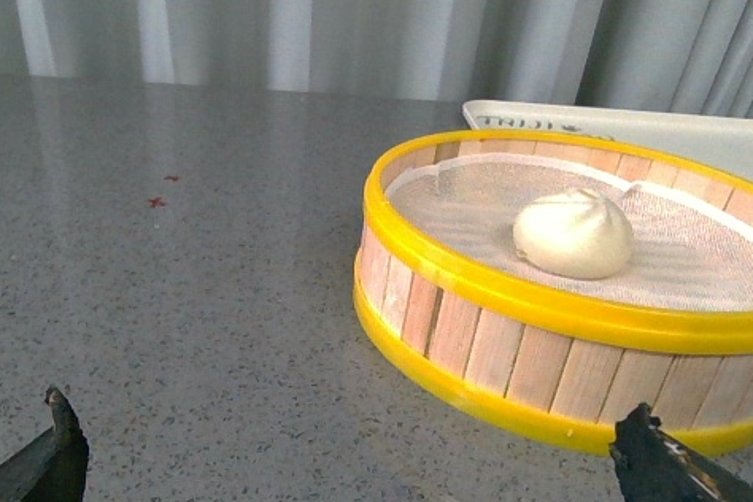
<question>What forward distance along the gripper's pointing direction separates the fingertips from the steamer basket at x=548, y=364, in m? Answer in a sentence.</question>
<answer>Along the gripper's pointing direction, the steamer basket at x=548, y=364 lies ahead of the fingertips by 0.121 m.</answer>
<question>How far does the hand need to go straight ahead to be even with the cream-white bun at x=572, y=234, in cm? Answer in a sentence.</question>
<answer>Only counting the approach direction, the cream-white bun at x=572, y=234 is forward of the fingertip plane by 20.7 cm.</answer>
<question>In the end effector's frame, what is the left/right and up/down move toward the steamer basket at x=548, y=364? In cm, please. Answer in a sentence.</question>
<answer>In the tool frame, pointing the fingers straight at the steamer basket at x=548, y=364 calls for a shift of 9.1 cm right and 7.1 cm down.</answer>
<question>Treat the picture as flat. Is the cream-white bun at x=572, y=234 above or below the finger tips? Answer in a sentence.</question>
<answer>In the picture, the cream-white bun at x=572, y=234 is above the finger tips.</answer>
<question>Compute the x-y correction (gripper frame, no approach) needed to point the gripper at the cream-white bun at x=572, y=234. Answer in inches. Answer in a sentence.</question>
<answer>In the gripper frame, pointing the fingers straight at the cream-white bun at x=572, y=234 calls for a shift of 5.1 in right and 2.1 in down.</answer>
